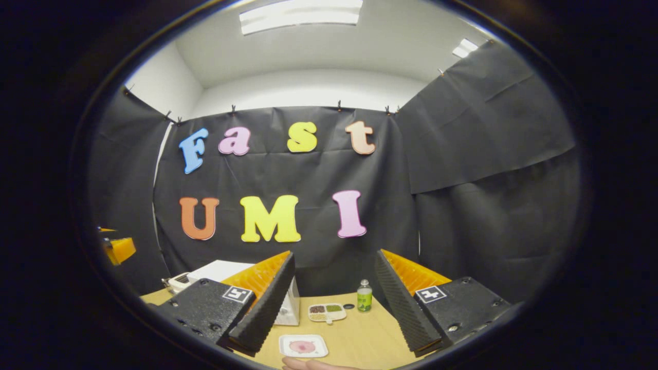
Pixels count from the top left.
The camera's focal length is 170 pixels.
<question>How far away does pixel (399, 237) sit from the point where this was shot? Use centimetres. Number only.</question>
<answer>89</answer>
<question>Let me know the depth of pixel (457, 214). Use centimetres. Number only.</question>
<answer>60</answer>
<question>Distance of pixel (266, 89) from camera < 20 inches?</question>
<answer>Nope.</answer>
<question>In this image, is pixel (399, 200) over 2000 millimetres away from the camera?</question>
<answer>Nope.</answer>
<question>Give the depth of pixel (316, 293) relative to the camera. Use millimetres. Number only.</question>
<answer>766</answer>
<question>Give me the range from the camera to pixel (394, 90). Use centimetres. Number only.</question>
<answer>148</answer>
